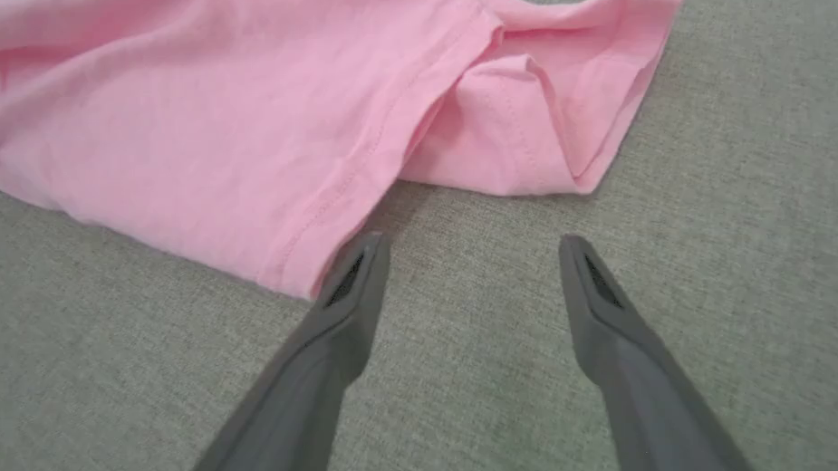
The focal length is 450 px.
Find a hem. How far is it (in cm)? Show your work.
Position in the image: (322, 227)
Endpoints: (280, 291), (480, 2)
Apparent size = √((480 - 280)² + (291 - 2)²) = 351 px
Real size ≈ 11.9 cm
Distance = focal length · real size / apparent size = 450 · 11.9 / 351 = 15.3 cm
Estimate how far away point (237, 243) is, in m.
0.142
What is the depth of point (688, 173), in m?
0.160
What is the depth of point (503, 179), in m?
0.155
